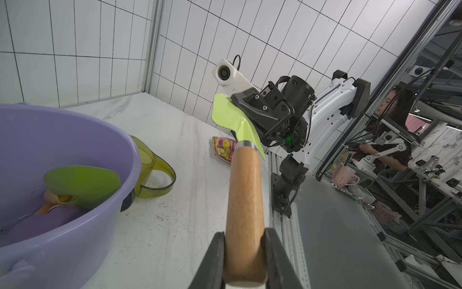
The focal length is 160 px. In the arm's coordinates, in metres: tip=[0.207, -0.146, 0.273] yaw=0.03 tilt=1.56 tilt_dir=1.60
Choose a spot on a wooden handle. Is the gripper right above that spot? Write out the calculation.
Wooden handle: pixel (244, 270)
Spot straight below the gripper: (238, 237)
Error right in the picture ≈ -0.001 m
Error up in the picture ≈ -0.020 m
Picture right, in the arm's axes = (cos(yaw), sin(yaw)) = (cos(0.03), sin(0.03)) = (1.000, 0.030)
Picture up, in the arm's axes = (-sin(yaw), cos(yaw)) = (-0.030, 1.000)
Move = error right × picture right + error up × picture up = -0.001 × (1.000, 0.030) + (-0.020) × (-0.030, 1.000) = (0.000, -0.020) m
Goal = tip + move = (0.207, -0.146) + (0.000, -0.020) = (0.207, -0.166) m
Length of the move = √(0.000² + (-0.020)²) = 0.02000 m
Lined up (within 0.02 m)? 0.02000 ≥ 0.02, so no
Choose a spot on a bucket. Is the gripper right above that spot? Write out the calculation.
Bucket: pixel (50, 137)
Spot straight below the gripper: (238, 237)
Error right in the picture ≈ -0.250 m
Error up in the picture ≈ 0.153 m
Picture right, in the arm's axes = (cos(yaw), sin(yaw)) = (cos(0.03), sin(0.03)) = (1.000, 0.030)
Picture up, in the arm's axes = (-sin(yaw), cos(yaw)) = (-0.030, 1.000)
Move = error right × picture right + error up × picture up = -0.250 × (1.000, 0.030) + 0.153 × (-0.030, 1.000) = (-0.255, 0.145) m
Goal = tip + move = (0.207, -0.146) + (-0.255, 0.145) = (-0.048, -0.001) m
Length of the move = √((-0.255)² + 0.145²) = 0.293 m
Lined up (within 0.02 m)? 0.293 ≥ 0.02, so no
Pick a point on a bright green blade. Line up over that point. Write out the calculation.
Bright green blade: pixel (228, 116)
Spot straight below the gripper: (238, 237)
Error right in the picture ≈ -0.021 m
Error up in the picture ≈ 0.128 m
Picture right, in the arm's axes = (cos(yaw), sin(yaw)) = (cos(0.03), sin(0.03)) = (1.000, 0.030)
Picture up, in the arm's axes = (-sin(yaw), cos(yaw)) = (-0.030, 1.000)
Move = error right × picture right + error up × picture up = -0.021 × (1.000, 0.030) + 0.128 × (-0.030, 1.000) = (-0.025, 0.127) m
Goal = tip + move = (0.207, -0.146) + (-0.025, 0.127) = (0.182, -0.019) m
Length of the move = √((-0.025)² + 0.127²) = 0.129 m
Lined up already (within 0.02 m)? 0.129 ≥ 0.02, so no
